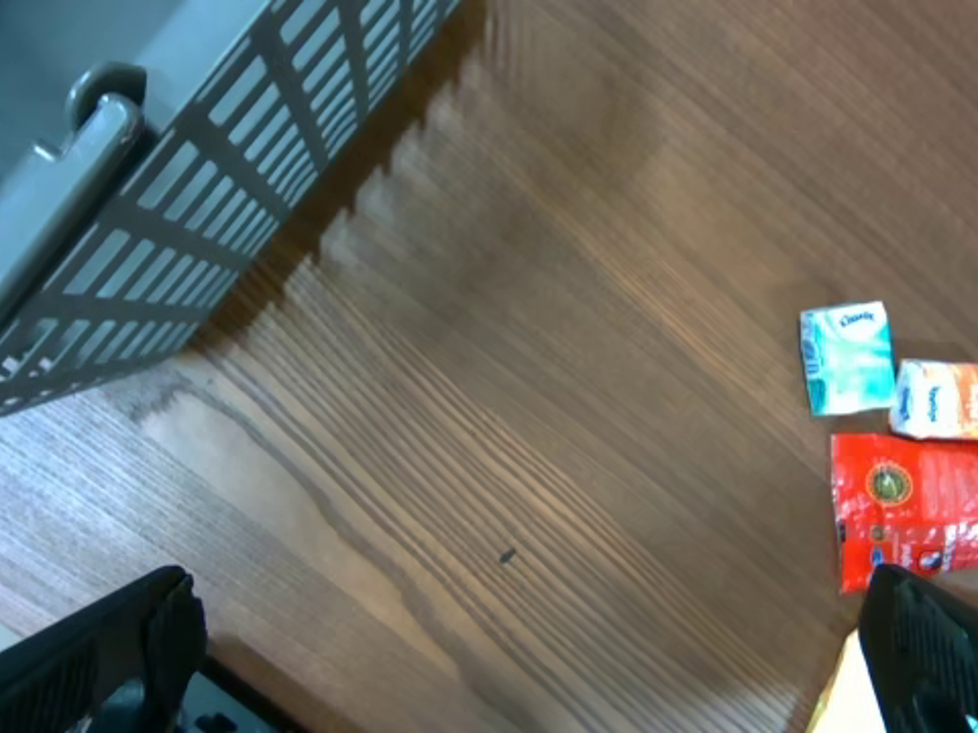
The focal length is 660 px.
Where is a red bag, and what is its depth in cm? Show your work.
Pixel: (942, 501)
Edge pixels: (944, 442), (954, 568)
Size in the image = sqrt((954 - 944)^2 + (568 - 442)^2) = 126 px
Actual size: about 8.8 cm
Distance = focal length * actual size / size in the image = 660 * 8.8 / 126 = 46.1 cm
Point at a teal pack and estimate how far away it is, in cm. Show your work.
Pixel: (846, 343)
Edge pixels: (841, 306), (856, 412)
Size in the image = sqrt((856 - 841)^2 + (412 - 306)^2) = 107 px
Actual size: about 7.2 cm
Distance = focal length * actual size / size in the image = 660 * 7.2 / 107 = 44.4 cm
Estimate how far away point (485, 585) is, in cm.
43.9
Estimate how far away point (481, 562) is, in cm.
43.9
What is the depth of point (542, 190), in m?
0.441
